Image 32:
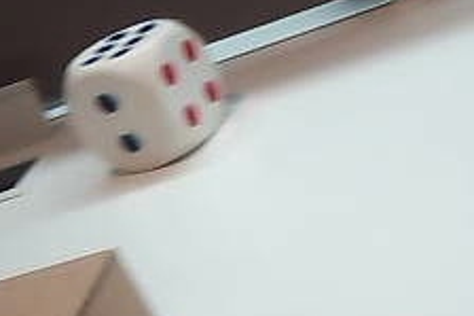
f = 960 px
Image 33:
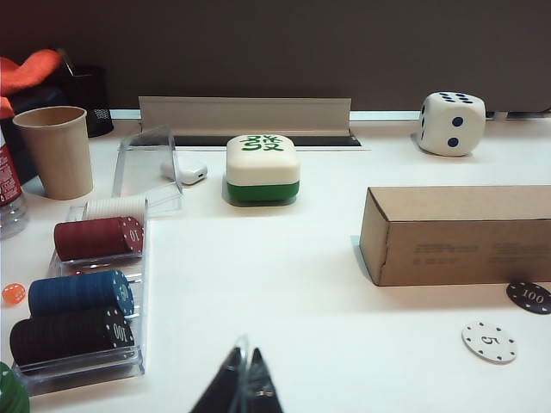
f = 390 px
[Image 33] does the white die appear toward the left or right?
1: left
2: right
2: right
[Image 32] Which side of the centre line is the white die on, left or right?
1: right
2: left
2: left
